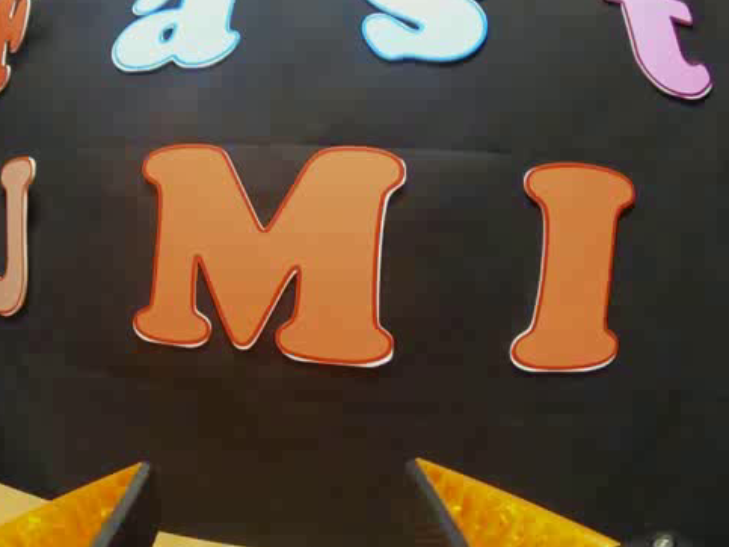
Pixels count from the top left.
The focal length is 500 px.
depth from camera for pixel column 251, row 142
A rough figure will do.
Approx. 23 inches.
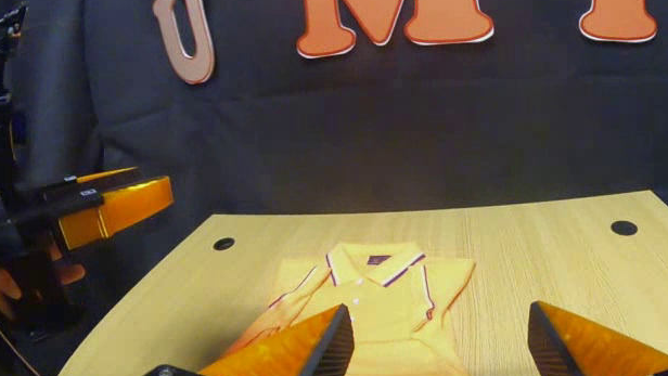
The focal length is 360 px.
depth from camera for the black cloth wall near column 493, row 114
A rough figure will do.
Approx. 22 inches.
